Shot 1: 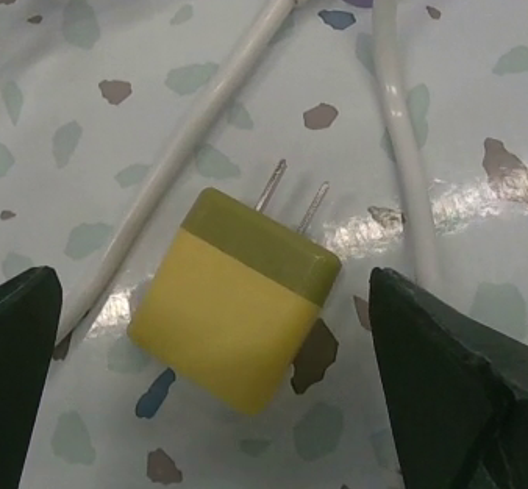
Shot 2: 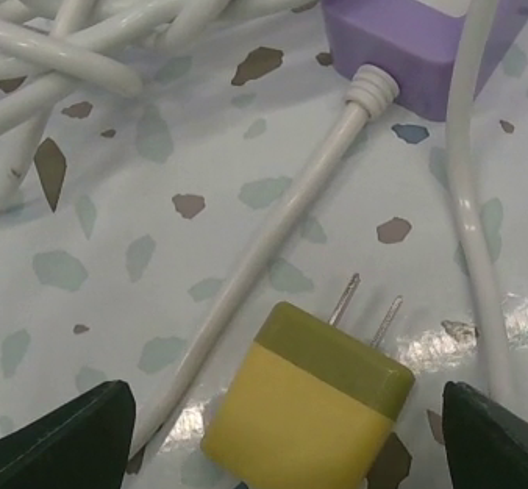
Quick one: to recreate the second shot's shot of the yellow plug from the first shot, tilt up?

Yes.

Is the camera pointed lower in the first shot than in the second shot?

Yes.

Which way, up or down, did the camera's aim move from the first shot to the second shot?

Up.

